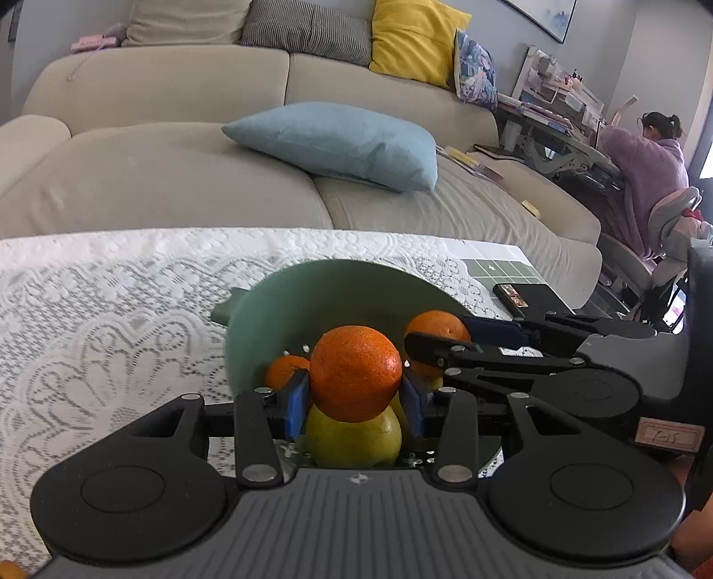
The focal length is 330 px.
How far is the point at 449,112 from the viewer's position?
1190 millimetres

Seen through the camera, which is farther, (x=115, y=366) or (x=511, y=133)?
(x=511, y=133)

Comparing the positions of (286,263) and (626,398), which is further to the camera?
(286,263)

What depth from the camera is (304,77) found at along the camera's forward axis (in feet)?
3.10

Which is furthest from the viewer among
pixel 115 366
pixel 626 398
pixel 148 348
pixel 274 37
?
pixel 274 37

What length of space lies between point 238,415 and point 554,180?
1.71 metres

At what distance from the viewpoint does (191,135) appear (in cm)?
65.4

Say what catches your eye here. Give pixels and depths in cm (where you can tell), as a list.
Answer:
- lace-covered table (112, 312)
- yellow-green fruit (352, 439): 16.8 cm

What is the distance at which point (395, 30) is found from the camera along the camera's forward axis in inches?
37.62

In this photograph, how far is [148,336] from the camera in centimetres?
25.6

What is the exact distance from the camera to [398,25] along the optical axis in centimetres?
94.5

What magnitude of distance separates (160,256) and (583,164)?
4.997 feet

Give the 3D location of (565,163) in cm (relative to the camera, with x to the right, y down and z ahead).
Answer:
(94.9, -62.0, 122.2)

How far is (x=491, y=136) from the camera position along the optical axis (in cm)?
131.9

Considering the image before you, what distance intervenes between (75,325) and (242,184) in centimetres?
38.0

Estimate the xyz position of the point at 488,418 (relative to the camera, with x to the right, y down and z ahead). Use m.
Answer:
(0.039, 0.036, 0.091)

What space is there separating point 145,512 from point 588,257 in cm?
122.1

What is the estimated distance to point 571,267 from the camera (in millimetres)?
878
